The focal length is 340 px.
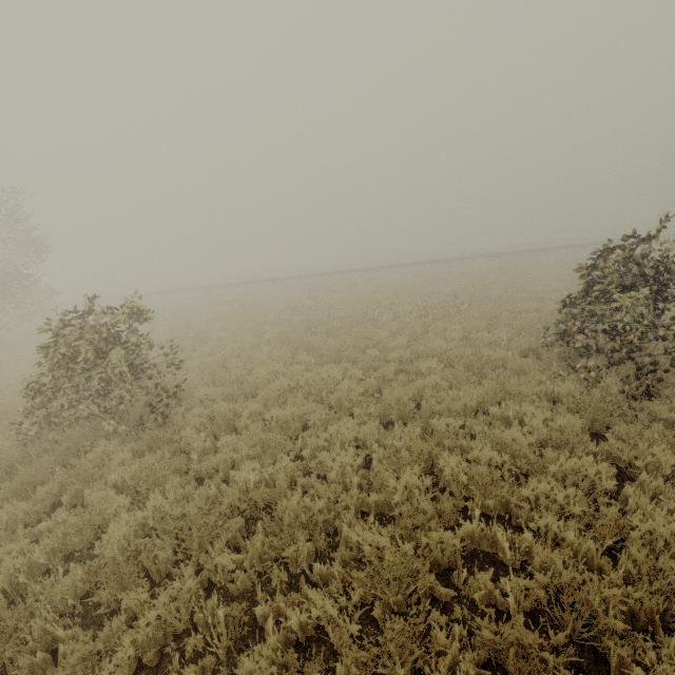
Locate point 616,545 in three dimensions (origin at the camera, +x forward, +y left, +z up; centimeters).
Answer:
(377, -311, -233)

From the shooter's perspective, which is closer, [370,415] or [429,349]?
[370,415]

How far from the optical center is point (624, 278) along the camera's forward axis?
21.7 feet

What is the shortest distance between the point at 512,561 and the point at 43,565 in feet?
19.2

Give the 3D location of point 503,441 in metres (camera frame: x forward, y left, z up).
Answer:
(5.36, -2.64, -1.65)

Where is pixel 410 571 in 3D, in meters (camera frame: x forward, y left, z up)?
(3.47, -0.75, -2.41)

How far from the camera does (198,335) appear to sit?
47.4 ft

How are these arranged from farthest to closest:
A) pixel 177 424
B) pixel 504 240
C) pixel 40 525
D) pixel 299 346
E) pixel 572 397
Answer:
1. pixel 504 240
2. pixel 299 346
3. pixel 177 424
4. pixel 572 397
5. pixel 40 525

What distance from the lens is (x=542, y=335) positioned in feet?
28.2

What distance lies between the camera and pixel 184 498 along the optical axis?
513 cm

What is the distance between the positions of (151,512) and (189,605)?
128cm

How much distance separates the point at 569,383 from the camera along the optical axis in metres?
6.50

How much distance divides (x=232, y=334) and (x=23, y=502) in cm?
914

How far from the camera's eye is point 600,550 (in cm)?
361

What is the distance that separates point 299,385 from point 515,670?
21.6ft

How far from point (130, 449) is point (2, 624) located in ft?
11.2

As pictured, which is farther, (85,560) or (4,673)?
(85,560)

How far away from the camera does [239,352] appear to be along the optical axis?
11.7 meters

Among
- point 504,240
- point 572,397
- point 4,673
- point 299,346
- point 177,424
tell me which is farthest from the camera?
point 504,240

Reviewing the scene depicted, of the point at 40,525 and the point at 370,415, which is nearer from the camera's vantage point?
the point at 40,525

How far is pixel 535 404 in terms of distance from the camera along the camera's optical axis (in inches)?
251

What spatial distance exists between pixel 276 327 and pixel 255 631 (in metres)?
10.7

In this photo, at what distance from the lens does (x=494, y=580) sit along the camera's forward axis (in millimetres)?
3676
